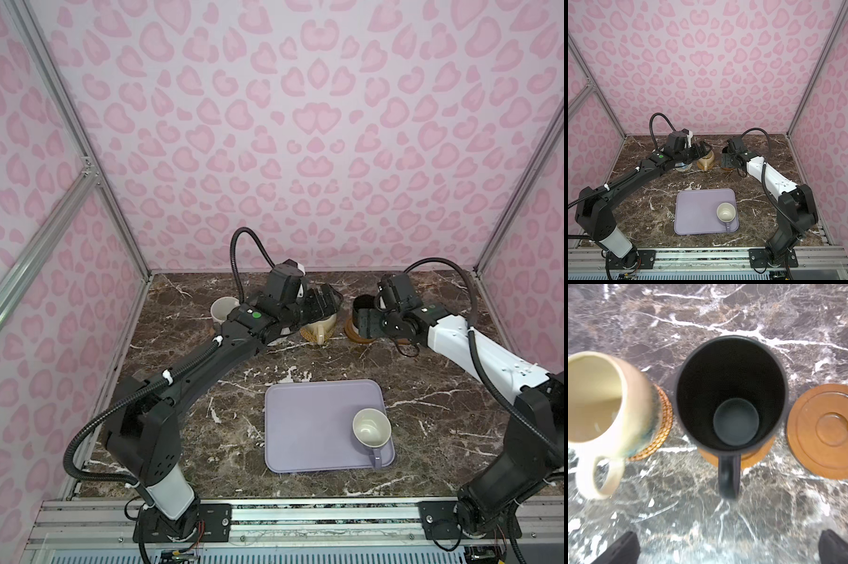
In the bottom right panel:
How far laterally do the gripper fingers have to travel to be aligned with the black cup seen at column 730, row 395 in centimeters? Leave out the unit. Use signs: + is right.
0.7
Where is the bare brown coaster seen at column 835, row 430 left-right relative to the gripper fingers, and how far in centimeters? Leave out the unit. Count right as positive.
13.4
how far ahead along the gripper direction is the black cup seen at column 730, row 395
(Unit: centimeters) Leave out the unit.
17.0
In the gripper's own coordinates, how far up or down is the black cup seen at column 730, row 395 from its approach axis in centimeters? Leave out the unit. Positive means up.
1.9
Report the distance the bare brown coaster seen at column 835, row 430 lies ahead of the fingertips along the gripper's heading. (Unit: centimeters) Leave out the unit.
14.4
